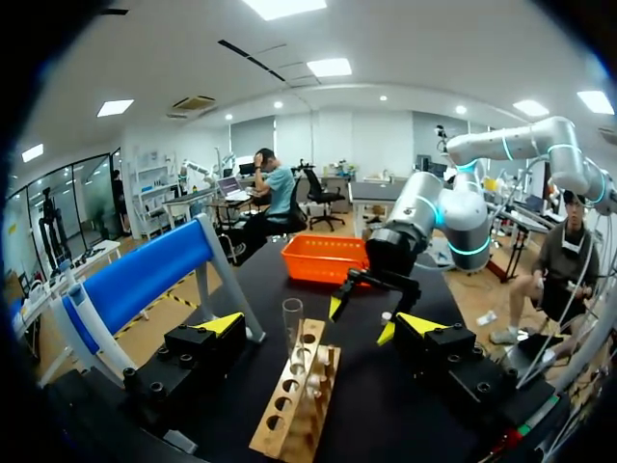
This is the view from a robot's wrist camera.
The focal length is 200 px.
Query: What distance is the surface at x=170, y=109 from the camera at (cm)?
Result: The camera is 258cm from the surface at x=170, y=109.
Query: I want to know how far the surface at x=335, y=180 is from the camera. Report lengths in cm.
Result: Approximately 382cm.
Query: Give an estimate of the distance between the surface at x=377, y=191 and the test tube located at x=293, y=330. Report lengths in cm.
Result: I get 217cm.
Query: What's the 3D distance the surface at x=244, y=97 to the surface at x=301, y=104 (cm)?
Result: roughly 142cm
Query: Distance of the test tube located at x=293, y=330 from the lens (cm)?
Result: 20cm from the camera.
Query: Please estimate how far the surface at x=201, y=155 lies from the surface at x=486, y=298. Report lengths in cm.
Result: The distance is about 636cm.
Query: Which is nearest the camera out of the surface at x=486, y=298 and the surface at x=377, y=191?
Result: Going with the surface at x=486, y=298.
Query: Using depth, how far is the surface at x=170, y=109 from the surface at x=335, y=180 (cm)?
Result: 375cm or so.
